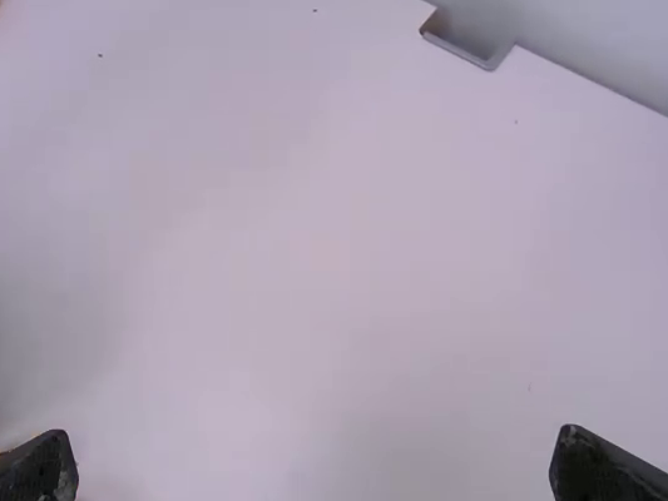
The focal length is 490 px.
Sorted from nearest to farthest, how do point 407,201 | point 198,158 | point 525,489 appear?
1. point 525,489
2. point 407,201
3. point 198,158

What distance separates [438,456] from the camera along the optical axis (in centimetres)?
26.6

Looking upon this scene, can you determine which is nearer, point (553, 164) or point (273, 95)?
point (553, 164)

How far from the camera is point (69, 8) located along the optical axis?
0.410m

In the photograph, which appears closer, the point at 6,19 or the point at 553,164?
the point at 553,164

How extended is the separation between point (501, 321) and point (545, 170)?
0.107 m

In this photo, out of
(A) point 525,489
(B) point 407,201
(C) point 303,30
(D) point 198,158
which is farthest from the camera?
(C) point 303,30

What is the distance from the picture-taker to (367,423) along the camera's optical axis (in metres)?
0.274

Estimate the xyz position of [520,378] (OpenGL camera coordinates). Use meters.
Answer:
(0.106, -0.073, -0.279)

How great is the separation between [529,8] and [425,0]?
0.287 ft

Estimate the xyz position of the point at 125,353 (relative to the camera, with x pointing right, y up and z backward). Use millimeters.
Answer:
(-129, -64, -296)

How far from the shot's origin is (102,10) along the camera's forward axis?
40.7 centimetres

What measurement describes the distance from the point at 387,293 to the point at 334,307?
1.34 inches

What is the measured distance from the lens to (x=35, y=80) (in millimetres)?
383

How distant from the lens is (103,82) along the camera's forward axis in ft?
1.239

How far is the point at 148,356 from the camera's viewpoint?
29.5 cm

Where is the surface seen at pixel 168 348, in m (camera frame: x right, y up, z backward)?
(-0.102, -0.061, -0.296)

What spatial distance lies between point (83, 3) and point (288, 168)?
0.246m

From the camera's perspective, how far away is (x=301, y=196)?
0.331 m

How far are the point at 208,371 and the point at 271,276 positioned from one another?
70mm

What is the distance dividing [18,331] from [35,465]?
275 mm

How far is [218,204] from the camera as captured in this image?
13.06 inches

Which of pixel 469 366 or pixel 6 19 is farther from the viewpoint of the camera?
pixel 6 19
